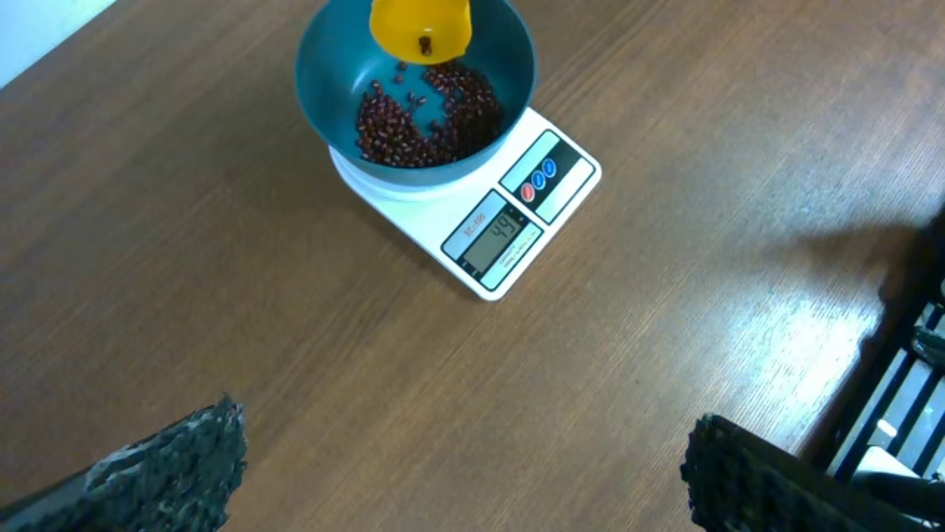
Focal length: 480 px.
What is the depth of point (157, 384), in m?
0.375
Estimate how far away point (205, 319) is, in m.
0.389
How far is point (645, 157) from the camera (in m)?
0.429
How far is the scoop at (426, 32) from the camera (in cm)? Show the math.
Real span ≈ 6.5 cm
Edge pixels: (372, 32), (471, 32)
Apparent span = 471 - 372 = 99 px
Distance from the camera = focal length · real span / apparent span = 480 · 6.5 / 99 = 31.5 cm
